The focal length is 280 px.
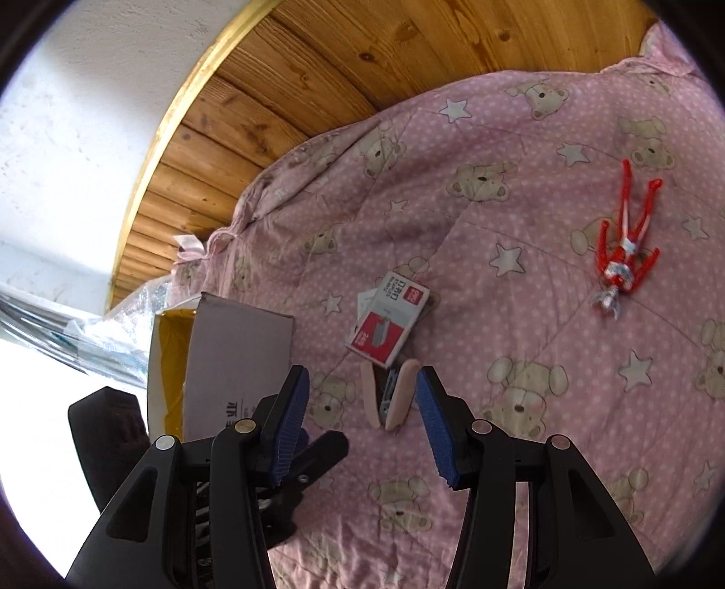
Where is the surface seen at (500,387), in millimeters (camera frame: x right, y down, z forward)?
(99, 61, 170)

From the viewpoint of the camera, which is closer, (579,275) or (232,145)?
(579,275)

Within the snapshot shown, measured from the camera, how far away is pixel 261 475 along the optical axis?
0.06 meters

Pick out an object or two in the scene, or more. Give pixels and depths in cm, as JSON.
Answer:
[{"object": "wooden floor", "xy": [317, 81], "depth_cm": 22.4}, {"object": "white cardboard box", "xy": [235, 358], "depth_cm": 25.7}, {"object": "pink stapler", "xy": [389, 398], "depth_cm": 20.4}, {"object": "red staple box", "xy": [385, 324], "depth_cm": 20.7}]

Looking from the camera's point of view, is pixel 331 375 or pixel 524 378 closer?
pixel 524 378

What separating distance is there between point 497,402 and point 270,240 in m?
0.35

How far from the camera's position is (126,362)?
0.86 metres

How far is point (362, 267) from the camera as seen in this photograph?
27.2 cm

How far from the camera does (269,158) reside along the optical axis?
335 mm

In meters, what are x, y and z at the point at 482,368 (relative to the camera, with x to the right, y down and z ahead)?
(0.089, 0.049, 0.182)

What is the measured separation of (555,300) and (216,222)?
54.2cm

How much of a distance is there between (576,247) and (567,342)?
0.07m

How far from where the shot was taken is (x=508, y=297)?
0.596 ft

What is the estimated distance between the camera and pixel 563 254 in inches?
6.28

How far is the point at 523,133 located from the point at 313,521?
44.1 centimetres

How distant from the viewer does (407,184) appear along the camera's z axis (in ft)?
0.86

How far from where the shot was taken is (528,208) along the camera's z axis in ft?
0.59

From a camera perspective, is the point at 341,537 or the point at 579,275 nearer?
the point at 579,275
